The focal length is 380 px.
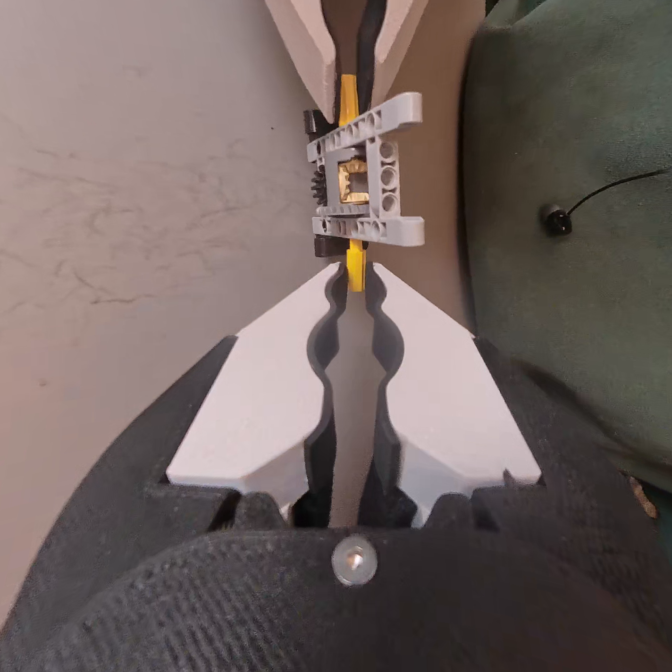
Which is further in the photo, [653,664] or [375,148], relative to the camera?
[375,148]

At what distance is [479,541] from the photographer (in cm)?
5.4

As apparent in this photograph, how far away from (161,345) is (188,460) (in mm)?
103

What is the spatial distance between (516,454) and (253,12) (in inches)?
7.50

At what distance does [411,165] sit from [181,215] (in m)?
0.14

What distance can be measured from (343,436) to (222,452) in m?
0.17

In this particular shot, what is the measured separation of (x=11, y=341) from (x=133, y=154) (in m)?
0.08

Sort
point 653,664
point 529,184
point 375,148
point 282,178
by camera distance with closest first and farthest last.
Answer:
point 653,664 < point 375,148 < point 282,178 < point 529,184

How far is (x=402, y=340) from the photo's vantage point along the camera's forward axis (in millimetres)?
94

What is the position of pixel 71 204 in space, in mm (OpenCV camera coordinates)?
(-91, -46, 134)

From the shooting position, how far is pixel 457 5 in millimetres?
211

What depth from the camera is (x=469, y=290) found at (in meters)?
0.27

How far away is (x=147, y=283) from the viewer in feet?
0.50

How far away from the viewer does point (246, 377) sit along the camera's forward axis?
8.6 cm

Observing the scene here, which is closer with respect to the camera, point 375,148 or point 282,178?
point 375,148

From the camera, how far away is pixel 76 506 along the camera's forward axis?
65mm

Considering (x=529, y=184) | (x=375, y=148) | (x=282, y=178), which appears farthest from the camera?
(x=529, y=184)

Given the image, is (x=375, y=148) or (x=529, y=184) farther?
(x=529, y=184)

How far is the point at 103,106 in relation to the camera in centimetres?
13.2

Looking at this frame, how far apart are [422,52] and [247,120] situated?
12.2 cm

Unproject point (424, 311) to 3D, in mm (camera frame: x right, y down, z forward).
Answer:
(25, -7, 103)

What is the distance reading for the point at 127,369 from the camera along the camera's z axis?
156 millimetres

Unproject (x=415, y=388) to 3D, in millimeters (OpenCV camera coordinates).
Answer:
(17, 11, 82)
